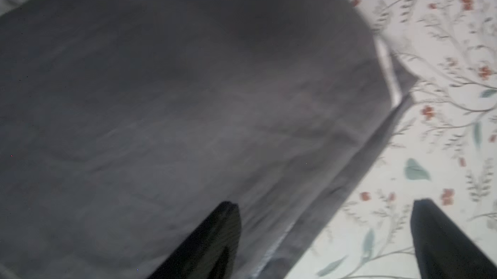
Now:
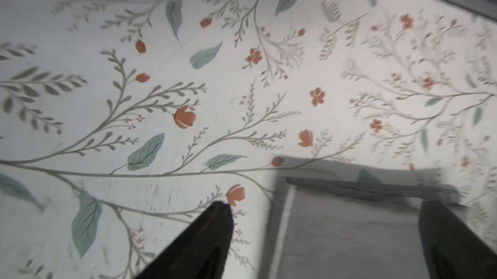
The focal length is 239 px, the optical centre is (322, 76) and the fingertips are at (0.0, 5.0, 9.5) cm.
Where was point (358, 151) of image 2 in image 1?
[406, 138]
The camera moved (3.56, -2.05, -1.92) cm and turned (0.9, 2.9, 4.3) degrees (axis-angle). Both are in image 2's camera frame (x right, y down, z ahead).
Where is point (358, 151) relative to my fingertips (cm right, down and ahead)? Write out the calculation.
Match in image 1: (406, 138)
Lens distortion: small
With the camera's turn undone = (406, 138) rotated by (-0.9, -2.9, -4.3) degrees = (397, 135)
Disparity in x = 397 − 358 = 39 px
Pixels from centre = 397 − 322 = 75 px
Depth = (focal length × move right − pixels from centre × move ahead) / disparity = (239 × 3.56 − 75 × (-1.92)) / 39 = (850.84 − (-144)) / 39 = 994.84 / 39 = 25.5 cm
Right of the camera ≈ 3.8 cm
Down from the camera ≈ 7.5 cm
From the fingertips = (right, down, depth) − fingertips = (3.8, 7.5, 25.5) − (0.0, 5.0, 9.5) = (3.8, 2.5, 16.0) cm
Would closing now pinch that exact spot? no
